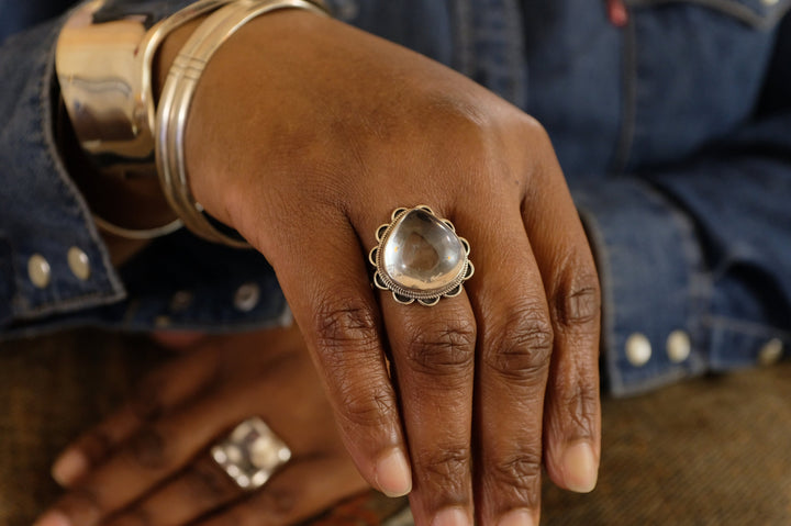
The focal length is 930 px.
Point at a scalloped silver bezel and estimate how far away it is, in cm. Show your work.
Location: (408, 292)
Endpoints: (376, 237), (460, 292)
Size in pixels = sqrt((460 - 376)^2 + (292 - 237)^2) = 100 px
Real size ≈ 2.2 cm
Distance = focal length * real size / size in pixels = 930 * 2.2 / 100 = 20.5 cm
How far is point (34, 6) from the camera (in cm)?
34.1
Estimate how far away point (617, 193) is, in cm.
35.2
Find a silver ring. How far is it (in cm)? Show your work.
Location: (420, 257)
Endpoints: (377, 230), (463, 283)
Size in pixels = sqrt((463 - 377)^2 + (283 - 230)^2) = 101 px
Real size ≈ 2.2 cm
Distance = focal length * real size / size in pixels = 930 * 2.2 / 101 = 20.3 cm
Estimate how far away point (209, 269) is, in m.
0.327
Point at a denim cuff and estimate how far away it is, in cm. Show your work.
Location: (646, 284)
Endpoints: (624, 177), (664, 383)
Size in pixels = sqrt((664 - 624)^2 + (383 - 177)^2) = 210 px
Real size ≈ 7.6 cm
Distance = focal length * real size / size in pixels = 930 * 7.6 / 210 = 33.7 cm
